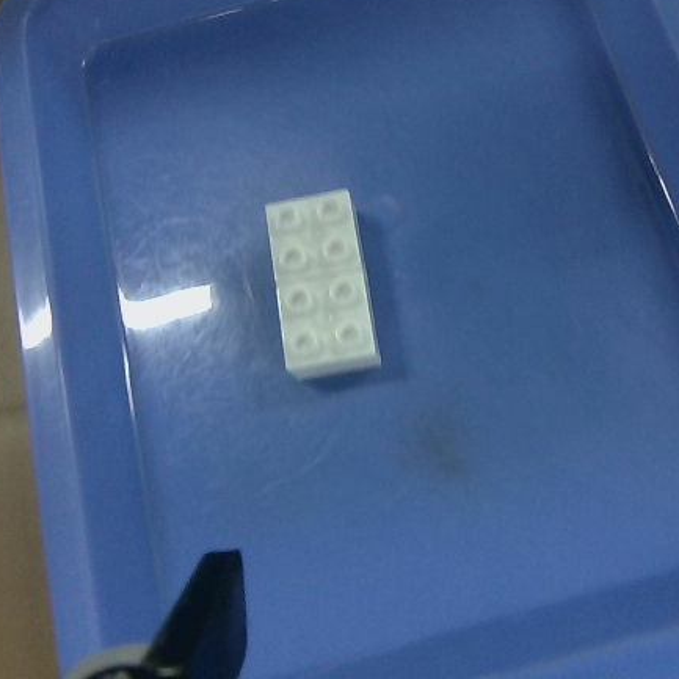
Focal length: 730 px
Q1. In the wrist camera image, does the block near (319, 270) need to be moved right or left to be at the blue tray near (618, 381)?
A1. right

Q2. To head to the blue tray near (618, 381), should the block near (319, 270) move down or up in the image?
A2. down

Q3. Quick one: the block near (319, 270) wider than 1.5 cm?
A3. yes

